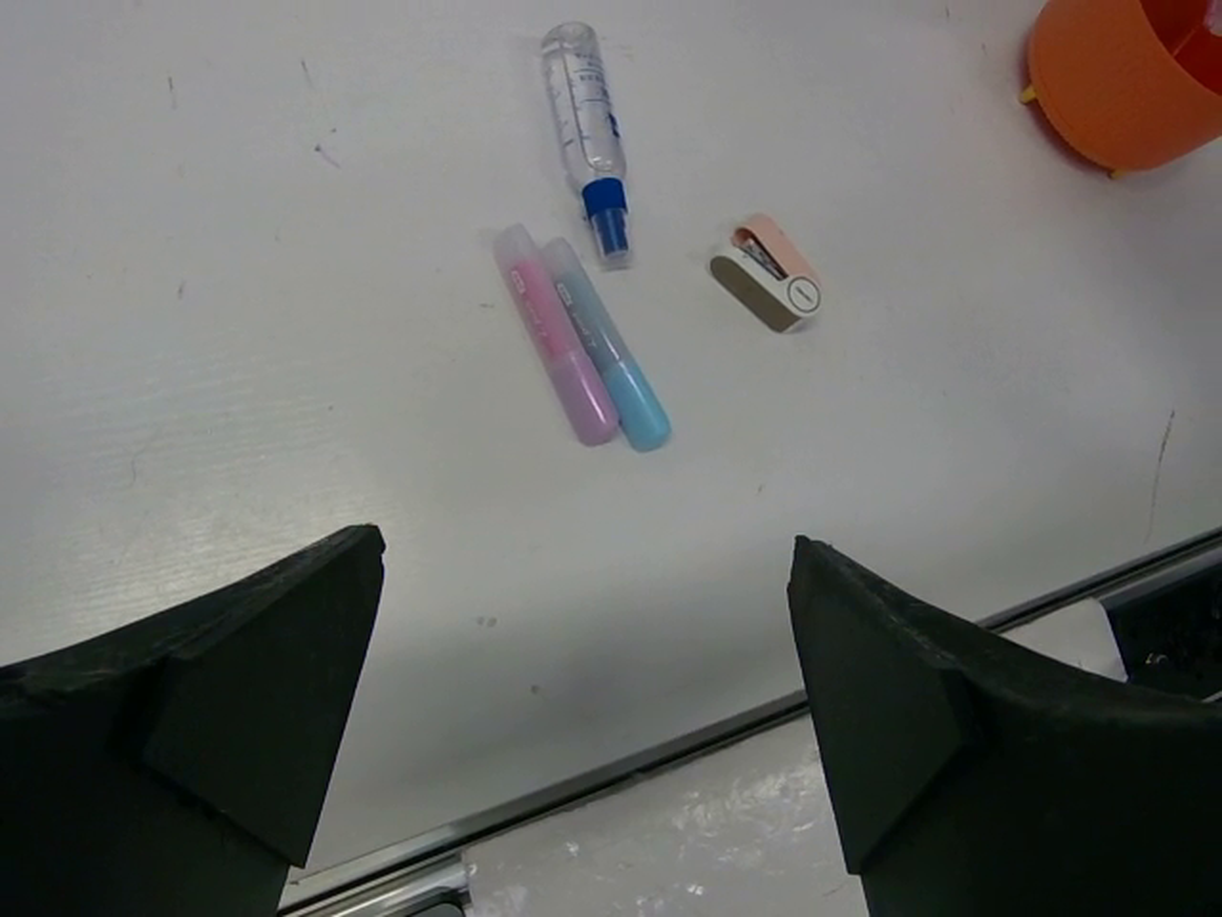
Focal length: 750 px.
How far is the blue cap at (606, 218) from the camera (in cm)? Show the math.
True size ≈ 4.3 cm
Edge pixels: (601, 178), (613, 261)
Size in the image = √((613 - 601)² + (261 - 178)²) = 84 px
Distance = focal length · true size / size in the image = 750 · 4.3 / 84 = 38.4 cm
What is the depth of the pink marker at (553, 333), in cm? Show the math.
True size ≈ 11.8 cm
Edge pixels: (506, 232), (605, 443)
Size in the image = √((605 - 506)² + (443 - 232)²) = 233 px
Distance = focal length · true size / size in the image = 750 · 11.8 / 233 = 38.0 cm
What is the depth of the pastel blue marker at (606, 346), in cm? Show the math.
True size ≈ 11.9 cm
Edge pixels: (554, 240), (657, 447)
Size in the image = √((657 - 554)² + (447 - 240)²) = 231 px
Distance = focal length · true size / size in the image = 750 · 11.9 / 231 = 38.6 cm
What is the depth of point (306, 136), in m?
0.375
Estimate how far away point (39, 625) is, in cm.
30.7
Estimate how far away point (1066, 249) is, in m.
0.513
